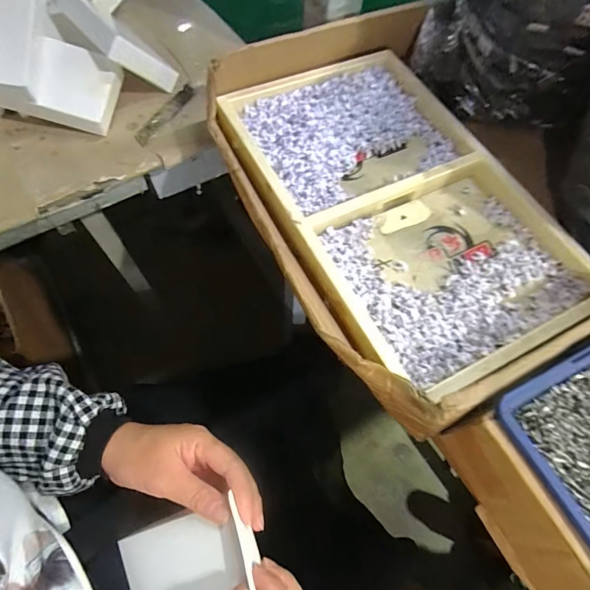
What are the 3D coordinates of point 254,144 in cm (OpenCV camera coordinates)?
(-3.6, -13.5, 34.1)

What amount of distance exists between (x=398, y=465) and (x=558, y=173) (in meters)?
0.80

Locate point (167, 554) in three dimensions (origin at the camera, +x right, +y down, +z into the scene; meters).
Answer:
(-0.099, 0.201, 0.261)

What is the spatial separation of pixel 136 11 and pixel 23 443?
510mm

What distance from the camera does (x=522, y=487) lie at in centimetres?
18.5

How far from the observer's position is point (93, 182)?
1.118 feet

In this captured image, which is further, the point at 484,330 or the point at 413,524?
the point at 413,524

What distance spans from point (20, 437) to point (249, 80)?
35.7cm

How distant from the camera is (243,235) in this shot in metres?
1.35

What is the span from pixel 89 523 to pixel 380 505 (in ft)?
2.63

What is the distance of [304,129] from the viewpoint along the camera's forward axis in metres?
0.33

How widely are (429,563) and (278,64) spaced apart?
1.04 metres

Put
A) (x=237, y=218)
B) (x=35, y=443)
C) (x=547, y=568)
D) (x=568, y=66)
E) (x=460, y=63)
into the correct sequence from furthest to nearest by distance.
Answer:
(x=237, y=218)
(x=460, y=63)
(x=568, y=66)
(x=35, y=443)
(x=547, y=568)

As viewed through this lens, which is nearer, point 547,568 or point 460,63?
point 547,568

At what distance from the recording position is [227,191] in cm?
123.3

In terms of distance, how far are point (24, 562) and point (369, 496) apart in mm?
863

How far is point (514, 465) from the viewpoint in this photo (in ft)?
0.61

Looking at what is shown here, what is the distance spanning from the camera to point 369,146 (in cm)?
35.4

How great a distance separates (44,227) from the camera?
34.2cm

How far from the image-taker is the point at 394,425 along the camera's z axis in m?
0.95

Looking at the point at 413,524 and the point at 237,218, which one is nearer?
the point at 413,524

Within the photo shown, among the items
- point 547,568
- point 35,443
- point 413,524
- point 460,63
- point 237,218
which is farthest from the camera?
point 237,218

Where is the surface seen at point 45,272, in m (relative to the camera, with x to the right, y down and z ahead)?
(-0.836, -0.070, 1.225)
